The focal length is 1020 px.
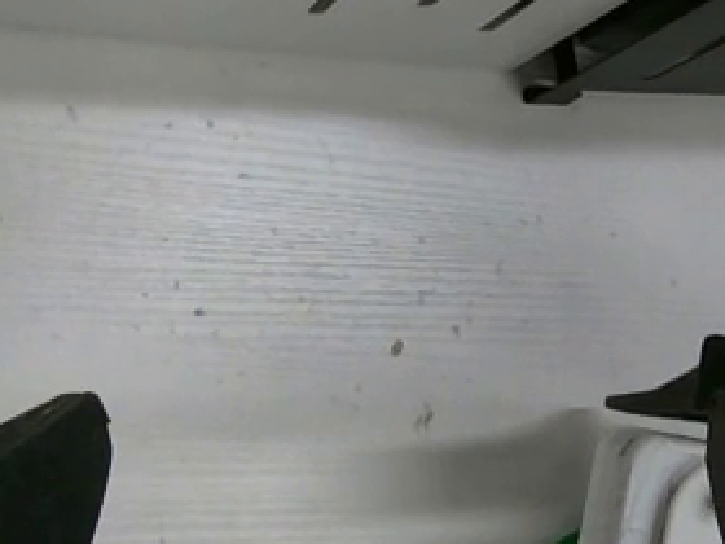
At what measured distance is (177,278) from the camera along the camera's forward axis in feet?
1.080

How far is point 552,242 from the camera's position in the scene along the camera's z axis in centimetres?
38.9

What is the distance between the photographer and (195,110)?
34.1 cm

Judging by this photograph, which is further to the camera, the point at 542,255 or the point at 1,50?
the point at 542,255

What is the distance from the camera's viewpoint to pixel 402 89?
1.226 ft

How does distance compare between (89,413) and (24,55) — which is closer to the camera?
(89,413)

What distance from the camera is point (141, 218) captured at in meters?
0.328

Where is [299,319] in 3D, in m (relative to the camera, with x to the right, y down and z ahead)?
(-0.021, 0.016, 0.343)

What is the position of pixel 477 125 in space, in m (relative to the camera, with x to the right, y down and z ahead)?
(0.044, -0.055, 0.384)

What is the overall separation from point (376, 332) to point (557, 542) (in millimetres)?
105

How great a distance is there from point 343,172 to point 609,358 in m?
0.129

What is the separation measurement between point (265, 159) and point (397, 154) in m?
0.050

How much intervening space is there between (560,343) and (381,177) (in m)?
0.094

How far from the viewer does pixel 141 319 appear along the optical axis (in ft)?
1.058

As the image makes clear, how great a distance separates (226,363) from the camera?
331mm

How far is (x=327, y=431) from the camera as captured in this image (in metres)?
0.341

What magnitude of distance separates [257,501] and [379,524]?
4.4cm

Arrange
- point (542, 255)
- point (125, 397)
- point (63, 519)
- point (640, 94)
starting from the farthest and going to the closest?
point (640, 94)
point (542, 255)
point (125, 397)
point (63, 519)

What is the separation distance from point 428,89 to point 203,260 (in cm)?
10.9

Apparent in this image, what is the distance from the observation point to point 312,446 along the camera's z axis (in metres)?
0.338

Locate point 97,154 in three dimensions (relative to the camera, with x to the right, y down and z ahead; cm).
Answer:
(-8.3, -3.7, 32.6)

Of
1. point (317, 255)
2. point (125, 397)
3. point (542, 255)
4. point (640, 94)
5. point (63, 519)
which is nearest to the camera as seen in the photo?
point (63, 519)

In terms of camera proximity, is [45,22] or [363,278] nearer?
[45,22]
